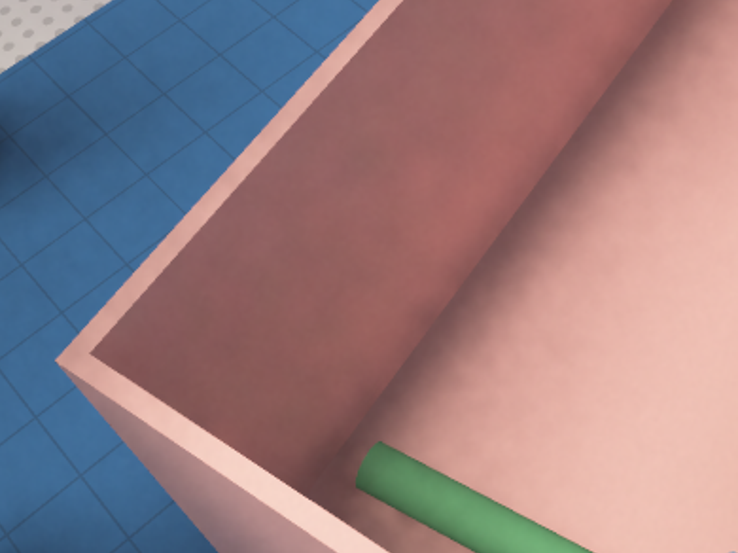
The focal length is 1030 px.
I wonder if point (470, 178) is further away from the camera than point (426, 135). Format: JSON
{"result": true}
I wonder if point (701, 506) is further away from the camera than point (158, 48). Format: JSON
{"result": false}
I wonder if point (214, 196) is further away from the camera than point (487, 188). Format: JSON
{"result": false}
